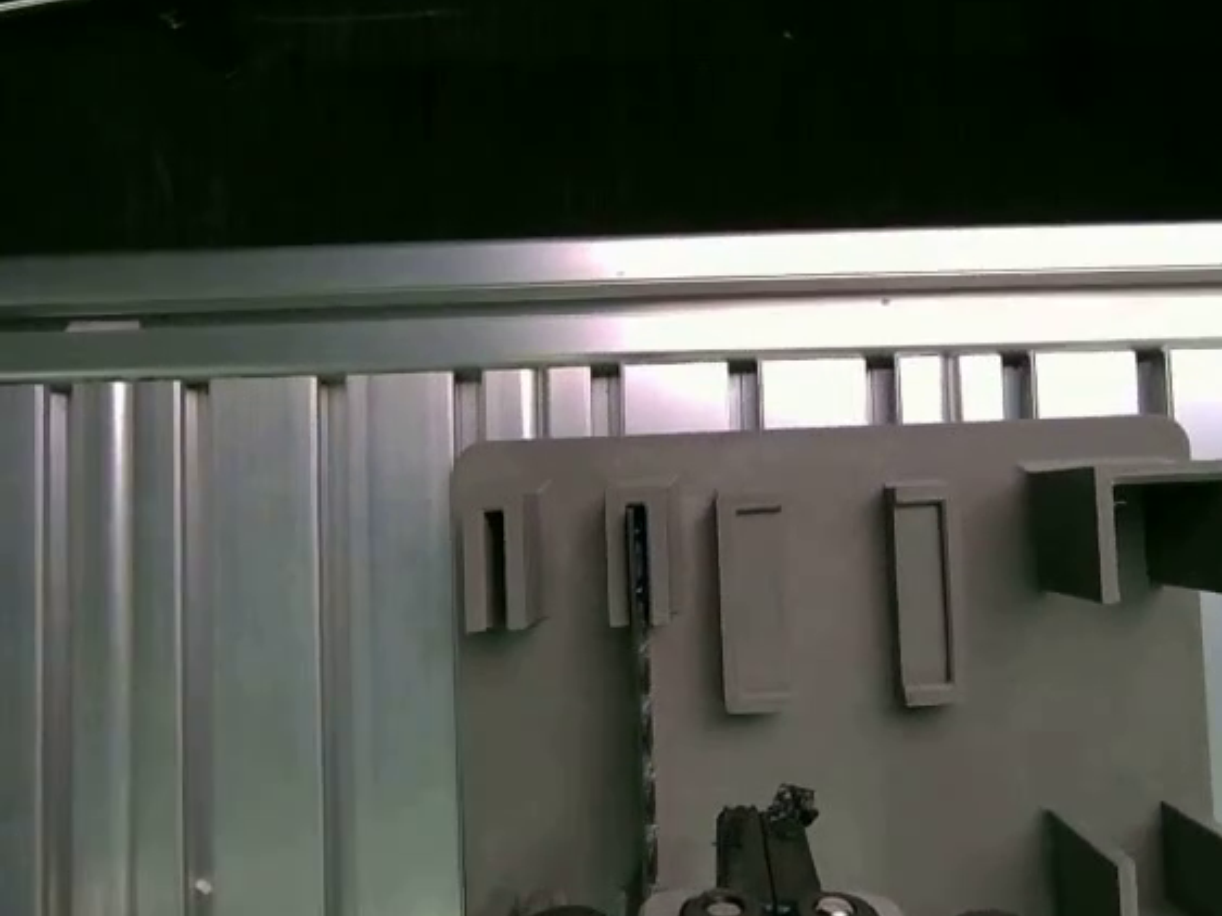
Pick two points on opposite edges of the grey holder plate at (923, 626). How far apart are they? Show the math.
True size ~ 20.7 cm
Edge pixels: (460, 717), (1202, 694)
Size in the image = sqrt((1202 - 460)**2 + (717 - 694)**2) = 742 px
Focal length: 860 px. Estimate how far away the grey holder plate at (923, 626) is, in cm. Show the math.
Depth = focal length * true size / size in the image = 860 * 20.7 / 742 = 24.0 cm
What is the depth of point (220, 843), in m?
0.242
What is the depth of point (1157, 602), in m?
0.240
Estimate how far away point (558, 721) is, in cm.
23.8
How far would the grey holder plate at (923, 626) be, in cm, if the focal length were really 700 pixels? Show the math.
Depth = focal length * true size / size in the image = 700 * 20.7 / 742 = 19.5 cm
